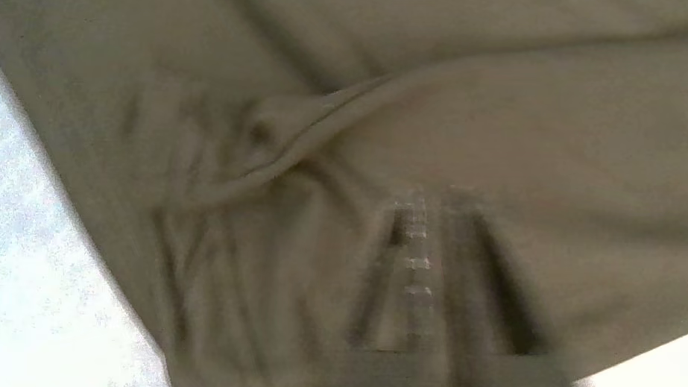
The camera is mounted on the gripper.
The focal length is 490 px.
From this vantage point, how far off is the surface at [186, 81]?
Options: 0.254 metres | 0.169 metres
0.169 metres
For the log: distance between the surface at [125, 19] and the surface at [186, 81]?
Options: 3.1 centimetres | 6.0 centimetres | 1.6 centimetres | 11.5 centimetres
3.1 centimetres
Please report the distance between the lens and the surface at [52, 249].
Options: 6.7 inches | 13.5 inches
6.7 inches
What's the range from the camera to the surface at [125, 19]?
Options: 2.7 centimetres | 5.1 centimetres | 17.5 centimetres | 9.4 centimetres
17.5 centimetres
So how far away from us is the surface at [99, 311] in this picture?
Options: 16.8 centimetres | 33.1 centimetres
16.8 centimetres
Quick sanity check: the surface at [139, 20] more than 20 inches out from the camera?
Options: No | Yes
No
